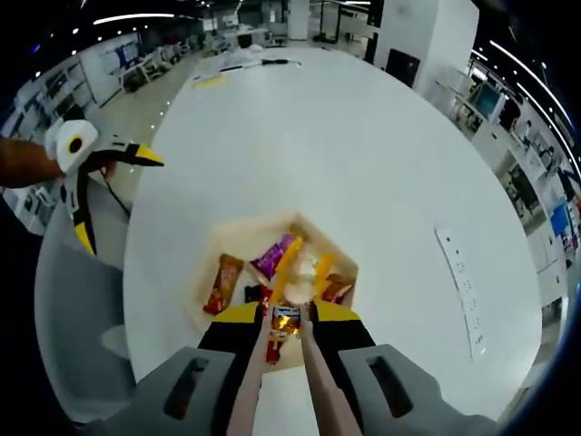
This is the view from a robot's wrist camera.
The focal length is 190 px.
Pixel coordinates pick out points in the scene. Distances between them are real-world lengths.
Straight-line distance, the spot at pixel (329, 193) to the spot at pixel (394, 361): 11.7 inches.
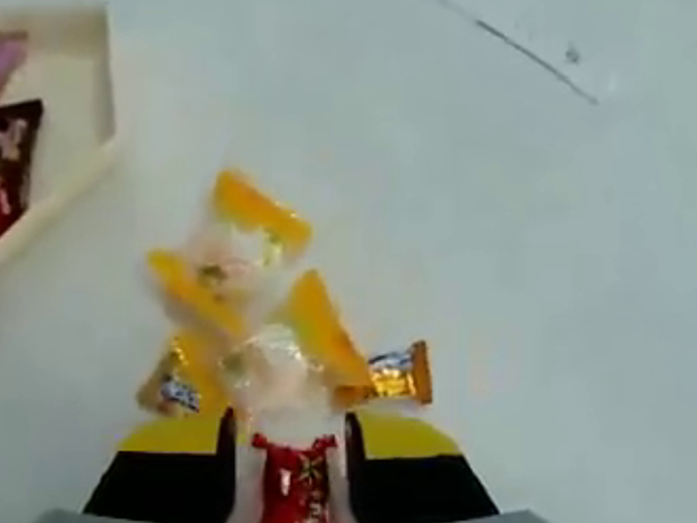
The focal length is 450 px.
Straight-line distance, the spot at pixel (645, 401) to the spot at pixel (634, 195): 5.2 inches.
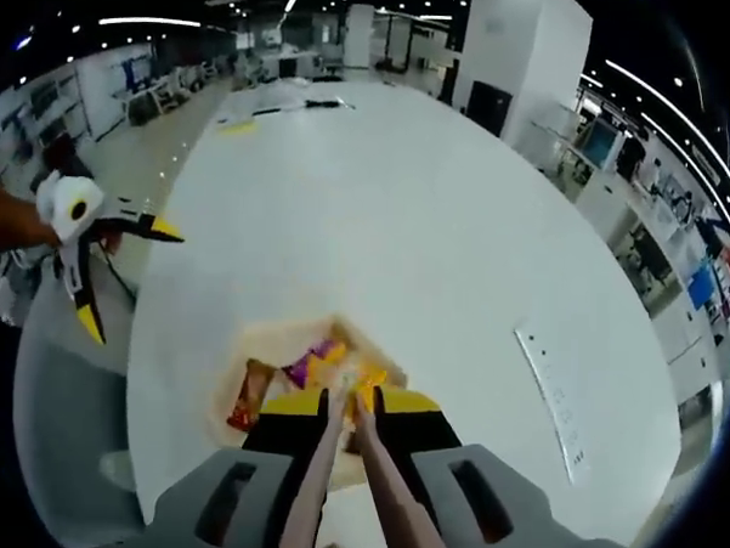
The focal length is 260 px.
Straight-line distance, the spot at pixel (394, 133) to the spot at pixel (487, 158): 12.9 inches.
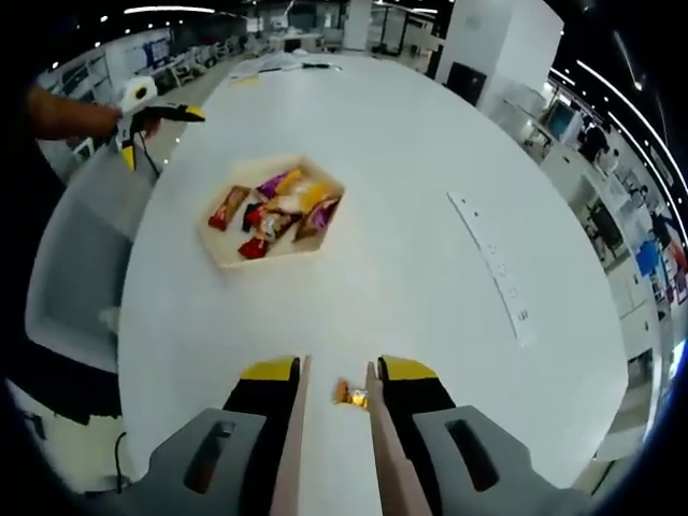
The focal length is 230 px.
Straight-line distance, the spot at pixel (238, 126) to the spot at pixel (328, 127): 9.1 inches.
